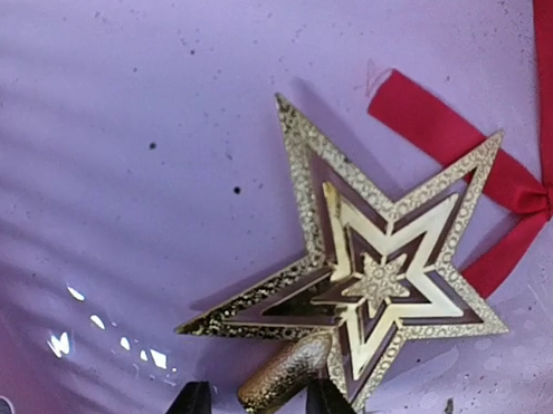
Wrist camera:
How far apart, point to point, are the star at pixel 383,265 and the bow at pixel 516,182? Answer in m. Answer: 0.043
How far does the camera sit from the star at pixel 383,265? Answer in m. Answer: 0.090
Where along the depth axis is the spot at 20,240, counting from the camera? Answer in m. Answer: 0.084
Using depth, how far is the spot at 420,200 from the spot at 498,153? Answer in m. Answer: 0.025
